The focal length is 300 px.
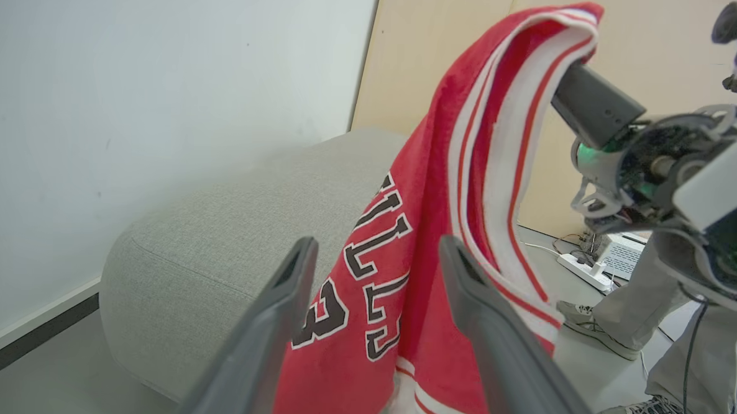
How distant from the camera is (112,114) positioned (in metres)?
0.53

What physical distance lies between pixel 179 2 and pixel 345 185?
47.4 centimetres

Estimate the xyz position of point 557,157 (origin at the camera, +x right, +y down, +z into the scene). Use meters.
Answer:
(0.832, -0.220, 1.326)

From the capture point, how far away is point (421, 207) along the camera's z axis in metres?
0.17

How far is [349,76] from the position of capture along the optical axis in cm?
142.1

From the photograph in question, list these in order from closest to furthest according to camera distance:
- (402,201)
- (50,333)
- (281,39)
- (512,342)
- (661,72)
(512,342)
(402,201)
(50,333)
(281,39)
(661,72)

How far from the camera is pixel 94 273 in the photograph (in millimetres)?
595

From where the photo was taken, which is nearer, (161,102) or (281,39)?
(161,102)

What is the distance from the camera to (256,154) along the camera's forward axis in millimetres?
974

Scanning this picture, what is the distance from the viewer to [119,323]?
387 mm

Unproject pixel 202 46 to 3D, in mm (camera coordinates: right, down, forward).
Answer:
(-358, -347, 661)

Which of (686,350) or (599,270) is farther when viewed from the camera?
(599,270)

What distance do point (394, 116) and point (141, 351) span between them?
4.415ft

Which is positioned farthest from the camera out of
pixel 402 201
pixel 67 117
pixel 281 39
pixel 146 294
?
pixel 281 39

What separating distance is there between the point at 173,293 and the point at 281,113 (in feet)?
2.61

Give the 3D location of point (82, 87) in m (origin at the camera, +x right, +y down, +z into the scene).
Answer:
(-0.458, -0.193, 0.475)

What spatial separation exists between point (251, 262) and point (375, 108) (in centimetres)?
127.6

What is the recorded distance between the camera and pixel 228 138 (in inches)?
32.81

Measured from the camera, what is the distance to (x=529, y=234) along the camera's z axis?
4.807ft

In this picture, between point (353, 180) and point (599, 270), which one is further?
point (599, 270)

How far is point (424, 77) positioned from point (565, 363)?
121.6cm

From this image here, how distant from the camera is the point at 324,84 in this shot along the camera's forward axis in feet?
4.05

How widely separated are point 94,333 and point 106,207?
0.839ft
